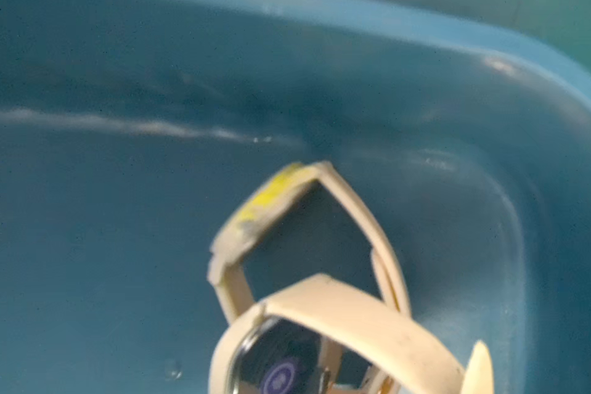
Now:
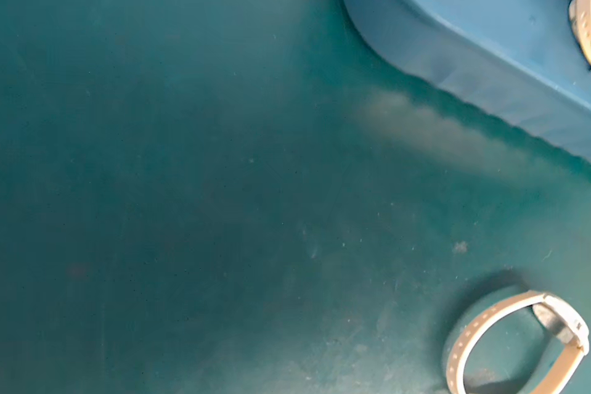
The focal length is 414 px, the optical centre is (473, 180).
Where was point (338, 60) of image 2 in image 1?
out of view
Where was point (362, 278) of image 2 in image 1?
out of view
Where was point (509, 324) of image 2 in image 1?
out of view
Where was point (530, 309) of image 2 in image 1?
out of view
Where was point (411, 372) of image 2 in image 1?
out of view
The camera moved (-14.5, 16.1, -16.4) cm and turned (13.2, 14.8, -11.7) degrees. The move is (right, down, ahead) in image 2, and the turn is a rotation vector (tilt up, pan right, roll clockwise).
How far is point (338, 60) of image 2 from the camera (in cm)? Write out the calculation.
Same point in image 1: out of view, so can't triangulate
Depth by eye ≈ 19.2 cm
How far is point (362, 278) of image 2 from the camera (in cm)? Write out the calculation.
Same point in image 1: out of view, so can't triangulate
Depth by eye ≈ 18.3 cm
